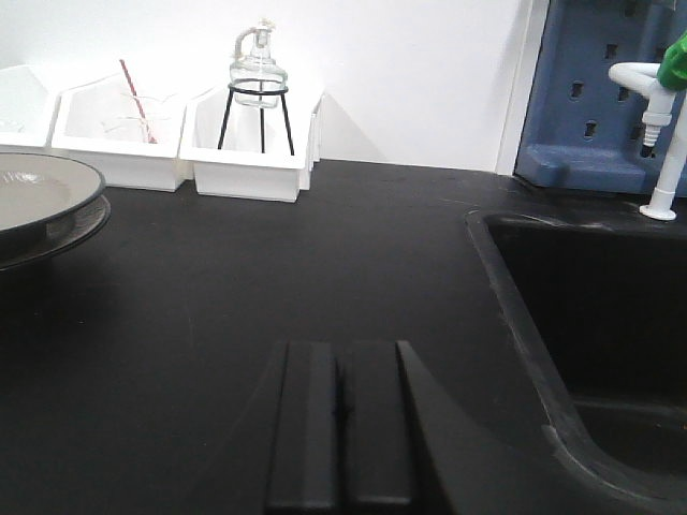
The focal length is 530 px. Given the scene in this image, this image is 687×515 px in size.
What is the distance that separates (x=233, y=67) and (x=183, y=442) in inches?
20.45

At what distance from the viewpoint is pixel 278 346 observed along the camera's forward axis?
0.41 m

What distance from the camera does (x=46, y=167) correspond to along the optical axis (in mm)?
549

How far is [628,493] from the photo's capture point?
311mm

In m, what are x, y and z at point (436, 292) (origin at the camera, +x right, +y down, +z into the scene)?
(0.089, 0.050, 0.508)

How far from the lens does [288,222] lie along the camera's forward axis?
0.63 metres

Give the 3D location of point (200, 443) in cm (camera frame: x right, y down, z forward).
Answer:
(-8.5, 12.1, 31.9)

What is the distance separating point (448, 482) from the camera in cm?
7.0

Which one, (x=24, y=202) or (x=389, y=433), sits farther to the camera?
(x=24, y=202)

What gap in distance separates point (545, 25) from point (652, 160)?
253mm

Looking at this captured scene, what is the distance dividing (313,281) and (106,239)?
0.23 metres

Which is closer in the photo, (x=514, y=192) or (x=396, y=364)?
(x=396, y=364)

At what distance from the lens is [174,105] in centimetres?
84.2

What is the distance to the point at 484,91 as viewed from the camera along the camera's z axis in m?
0.83

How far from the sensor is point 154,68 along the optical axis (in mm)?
843

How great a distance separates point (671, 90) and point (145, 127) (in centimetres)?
67.0

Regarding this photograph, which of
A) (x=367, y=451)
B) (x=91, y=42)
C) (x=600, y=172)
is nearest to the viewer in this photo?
(x=367, y=451)

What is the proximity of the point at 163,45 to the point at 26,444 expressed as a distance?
671 millimetres

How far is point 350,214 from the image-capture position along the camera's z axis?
67.0cm

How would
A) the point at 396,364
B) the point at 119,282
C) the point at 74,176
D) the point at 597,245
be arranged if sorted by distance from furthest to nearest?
the point at 597,245, the point at 74,176, the point at 119,282, the point at 396,364

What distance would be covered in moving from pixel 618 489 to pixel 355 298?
0.809 feet

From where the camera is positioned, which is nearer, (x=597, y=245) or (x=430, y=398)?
(x=430, y=398)

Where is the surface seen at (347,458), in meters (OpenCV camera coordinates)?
(0.001, 0.033, 0.082)
